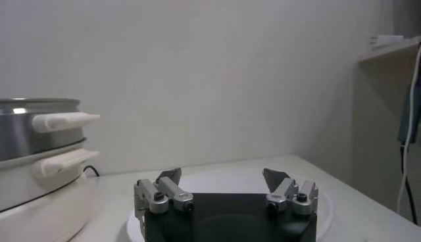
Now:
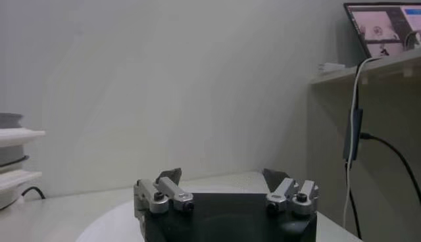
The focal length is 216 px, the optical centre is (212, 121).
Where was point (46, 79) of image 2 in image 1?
[94, 69]
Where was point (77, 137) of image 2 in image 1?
[123, 121]
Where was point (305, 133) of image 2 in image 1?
[351, 115]
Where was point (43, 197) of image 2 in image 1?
[98, 175]
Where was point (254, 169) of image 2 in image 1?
[292, 152]
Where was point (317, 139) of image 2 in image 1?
[365, 121]
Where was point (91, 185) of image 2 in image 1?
[137, 165]
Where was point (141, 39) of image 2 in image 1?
[178, 24]
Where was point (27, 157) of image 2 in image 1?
[85, 139]
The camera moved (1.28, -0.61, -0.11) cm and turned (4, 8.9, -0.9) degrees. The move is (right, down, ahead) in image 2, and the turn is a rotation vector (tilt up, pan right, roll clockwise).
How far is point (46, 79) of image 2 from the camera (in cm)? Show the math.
Match in image 1: (94, 69)
Lens distortion: small
With the camera's turn undone = (94, 69) rotated by (-4, -8.9, 0.9) degrees = (49, 78)
Shift in x = 49 - 46 = 3 px, too small to triangulate
Estimated depth ≈ 60.2 cm
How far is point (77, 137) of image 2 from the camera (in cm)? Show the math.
Match in image 1: (123, 121)
Lens distortion: small
With the camera's turn undone = (123, 121) rotated by (-4, -8.9, 0.9) degrees = (80, 135)
Shift in x = 80 - 77 = 3 px, too small to triangulate
Estimated depth ≈ 62.1 cm
